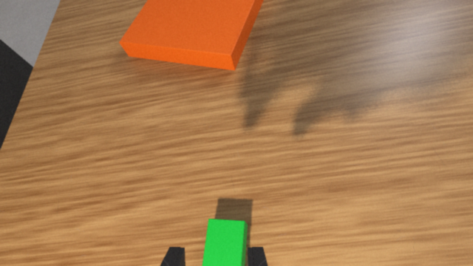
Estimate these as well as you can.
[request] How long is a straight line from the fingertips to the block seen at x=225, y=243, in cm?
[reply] 7.3 cm
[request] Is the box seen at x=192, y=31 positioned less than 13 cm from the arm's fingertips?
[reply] Nope
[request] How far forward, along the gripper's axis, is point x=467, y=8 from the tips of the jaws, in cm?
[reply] 19.0 cm
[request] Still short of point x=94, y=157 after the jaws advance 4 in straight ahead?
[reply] Yep
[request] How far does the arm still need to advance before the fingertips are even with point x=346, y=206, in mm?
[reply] 82 mm
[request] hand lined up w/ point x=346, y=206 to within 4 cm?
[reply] Nope
